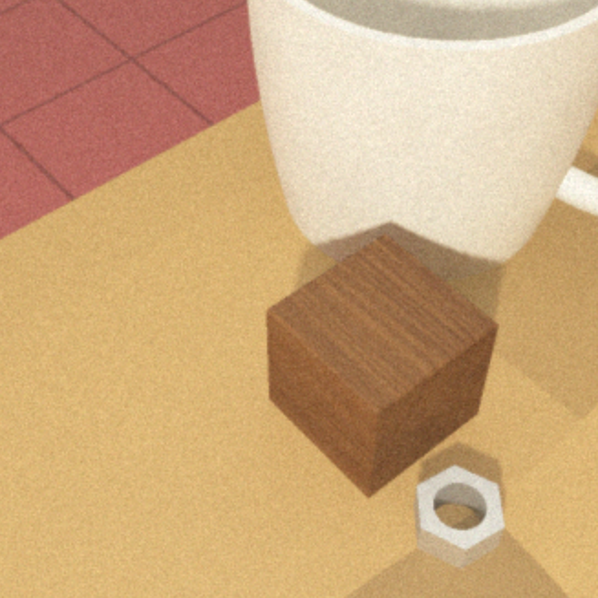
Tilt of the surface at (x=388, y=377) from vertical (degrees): 90
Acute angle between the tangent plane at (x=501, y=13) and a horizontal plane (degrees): 83
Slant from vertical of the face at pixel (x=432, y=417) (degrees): 0
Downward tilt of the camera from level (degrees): 50
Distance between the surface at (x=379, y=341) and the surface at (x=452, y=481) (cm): 4
